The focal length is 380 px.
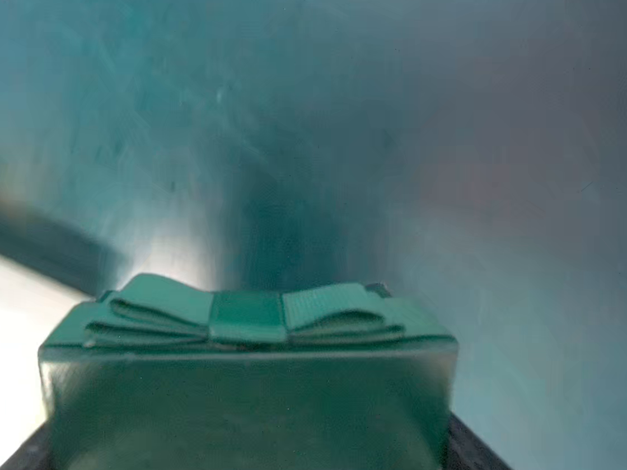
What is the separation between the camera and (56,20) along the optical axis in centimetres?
13.4

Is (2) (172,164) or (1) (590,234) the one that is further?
(1) (590,234)

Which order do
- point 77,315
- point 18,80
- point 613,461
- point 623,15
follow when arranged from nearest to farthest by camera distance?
point 77,315
point 18,80
point 623,15
point 613,461

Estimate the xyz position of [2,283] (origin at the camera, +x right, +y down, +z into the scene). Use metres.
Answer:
(-0.120, 0.018, 0.125)

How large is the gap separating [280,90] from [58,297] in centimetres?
12.0

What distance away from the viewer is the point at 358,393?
7.3cm

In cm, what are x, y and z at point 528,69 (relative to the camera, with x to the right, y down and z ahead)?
(7.8, -5.9, 15.9)

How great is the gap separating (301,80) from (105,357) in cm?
12.2

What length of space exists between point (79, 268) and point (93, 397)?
0.368 feet

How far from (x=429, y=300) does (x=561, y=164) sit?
2.73 inches

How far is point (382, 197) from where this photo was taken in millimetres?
162

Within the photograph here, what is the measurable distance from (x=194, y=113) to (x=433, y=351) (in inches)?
4.72

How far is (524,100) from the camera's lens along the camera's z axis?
161 millimetres

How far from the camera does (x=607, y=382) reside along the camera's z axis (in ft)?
0.61

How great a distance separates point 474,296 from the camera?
17.3 centimetres

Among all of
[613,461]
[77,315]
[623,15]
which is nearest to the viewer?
[77,315]

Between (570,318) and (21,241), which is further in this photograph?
(570,318)

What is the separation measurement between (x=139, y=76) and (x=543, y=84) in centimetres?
15.7

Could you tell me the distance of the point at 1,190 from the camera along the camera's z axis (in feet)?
0.47

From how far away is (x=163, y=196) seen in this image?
0.496 feet

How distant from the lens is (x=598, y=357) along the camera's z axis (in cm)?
18.4

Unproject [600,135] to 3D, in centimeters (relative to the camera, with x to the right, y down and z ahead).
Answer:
(10.6, -3.6, 16.7)

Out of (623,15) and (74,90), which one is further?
(623,15)
